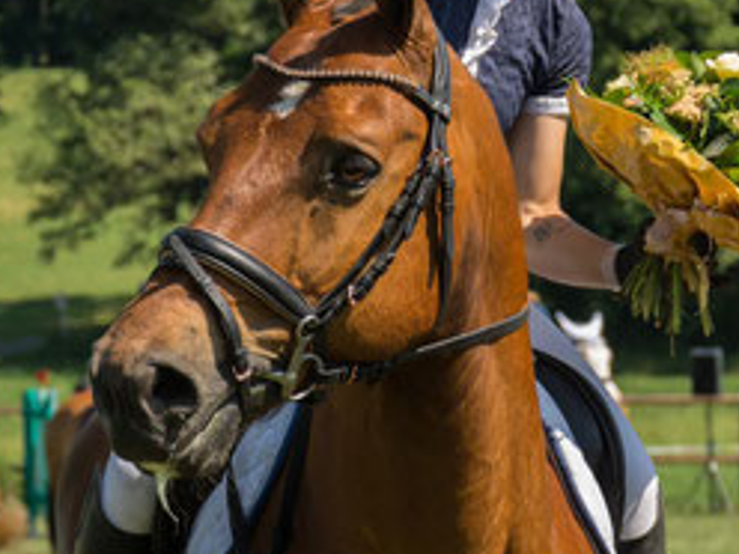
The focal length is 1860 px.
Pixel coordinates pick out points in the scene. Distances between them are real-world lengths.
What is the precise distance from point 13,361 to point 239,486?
41.7 meters

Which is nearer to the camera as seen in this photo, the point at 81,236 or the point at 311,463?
the point at 311,463

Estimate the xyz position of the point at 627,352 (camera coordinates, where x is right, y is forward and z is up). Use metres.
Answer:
(6.13, 44.18, -1.81)

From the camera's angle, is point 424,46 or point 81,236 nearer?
point 424,46

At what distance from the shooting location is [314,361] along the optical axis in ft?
10.1

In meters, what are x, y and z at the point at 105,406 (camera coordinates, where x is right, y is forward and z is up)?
(-0.40, 2.81, -0.20)

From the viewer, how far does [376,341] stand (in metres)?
3.17

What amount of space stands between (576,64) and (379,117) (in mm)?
1444

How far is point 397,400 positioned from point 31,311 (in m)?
49.4

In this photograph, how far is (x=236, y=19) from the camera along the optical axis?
153ft

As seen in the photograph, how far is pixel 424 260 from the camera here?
10.6 feet

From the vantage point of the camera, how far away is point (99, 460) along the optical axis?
580 cm

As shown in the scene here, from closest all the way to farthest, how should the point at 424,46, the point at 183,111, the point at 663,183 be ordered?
the point at 424,46, the point at 663,183, the point at 183,111

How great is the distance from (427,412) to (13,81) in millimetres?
66607

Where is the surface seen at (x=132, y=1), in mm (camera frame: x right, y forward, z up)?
(-6465, 50833, 7525)

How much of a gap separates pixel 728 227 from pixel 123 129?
4284 centimetres

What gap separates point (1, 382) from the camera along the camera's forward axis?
39695 millimetres

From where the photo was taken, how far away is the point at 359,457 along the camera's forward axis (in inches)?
139

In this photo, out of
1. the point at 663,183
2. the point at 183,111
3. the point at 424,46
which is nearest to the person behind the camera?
the point at 424,46

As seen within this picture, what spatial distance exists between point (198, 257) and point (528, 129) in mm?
1694

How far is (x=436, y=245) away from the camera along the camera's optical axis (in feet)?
10.7

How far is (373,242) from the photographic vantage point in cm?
315
